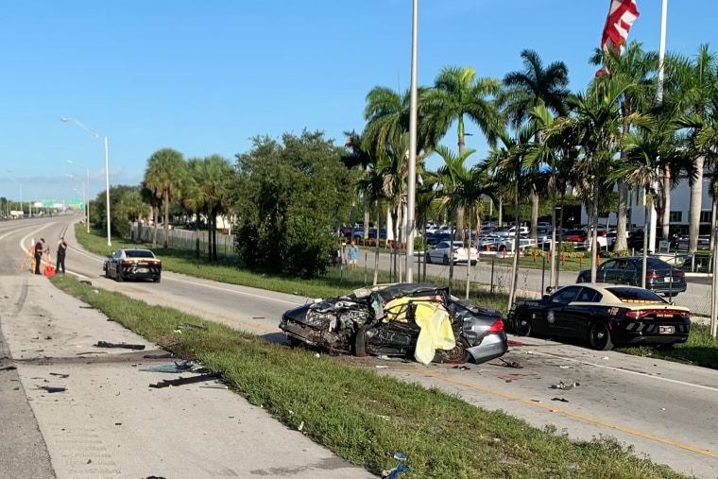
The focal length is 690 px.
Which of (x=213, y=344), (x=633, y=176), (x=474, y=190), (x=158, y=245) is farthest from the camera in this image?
(x=158, y=245)

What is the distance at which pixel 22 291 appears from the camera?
944 inches

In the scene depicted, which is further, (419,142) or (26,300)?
(419,142)

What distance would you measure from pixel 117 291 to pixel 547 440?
20.3 metres

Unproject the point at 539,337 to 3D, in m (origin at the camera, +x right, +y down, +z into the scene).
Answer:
(4.23, 2.30, 16.22)

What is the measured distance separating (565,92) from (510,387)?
39.6m

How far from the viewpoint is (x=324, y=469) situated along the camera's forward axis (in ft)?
19.0

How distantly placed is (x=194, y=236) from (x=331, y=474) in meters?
58.8

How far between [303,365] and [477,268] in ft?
97.3

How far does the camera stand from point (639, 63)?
24.4 meters

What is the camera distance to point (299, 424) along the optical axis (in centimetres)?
702

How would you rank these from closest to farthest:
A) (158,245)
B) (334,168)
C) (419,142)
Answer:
1. (419,142)
2. (334,168)
3. (158,245)

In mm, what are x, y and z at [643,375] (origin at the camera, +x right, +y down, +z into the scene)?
(4719, 2254, 11484)

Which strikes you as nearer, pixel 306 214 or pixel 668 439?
pixel 668 439

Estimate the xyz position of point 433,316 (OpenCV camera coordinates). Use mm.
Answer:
(1229, 1283, 11484)

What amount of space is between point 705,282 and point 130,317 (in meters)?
25.8

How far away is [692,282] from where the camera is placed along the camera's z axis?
30938mm

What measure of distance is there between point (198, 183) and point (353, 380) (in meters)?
41.2

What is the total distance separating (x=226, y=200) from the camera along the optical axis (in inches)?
1823

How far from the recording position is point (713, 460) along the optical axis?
6.66 meters

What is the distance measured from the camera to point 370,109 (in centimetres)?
3738

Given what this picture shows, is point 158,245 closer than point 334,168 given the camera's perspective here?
No

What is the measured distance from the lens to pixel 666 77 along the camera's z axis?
753 inches
